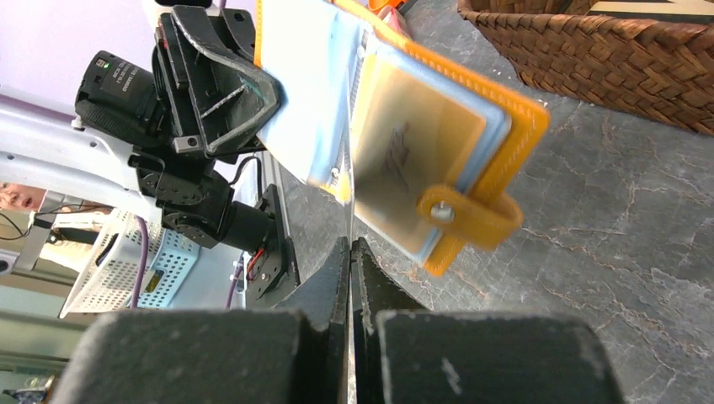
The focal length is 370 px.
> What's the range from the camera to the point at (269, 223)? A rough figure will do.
Around 20 in.
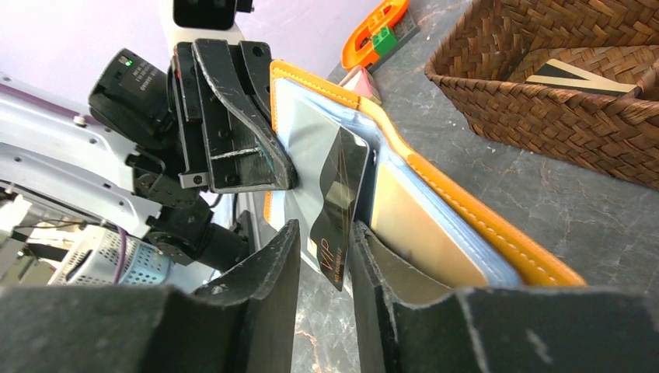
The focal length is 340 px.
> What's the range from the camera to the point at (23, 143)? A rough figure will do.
Around 13 in.
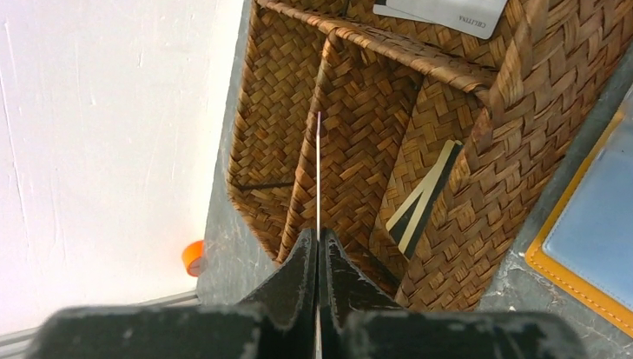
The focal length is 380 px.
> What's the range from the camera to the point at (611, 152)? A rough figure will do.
Around 6 in.
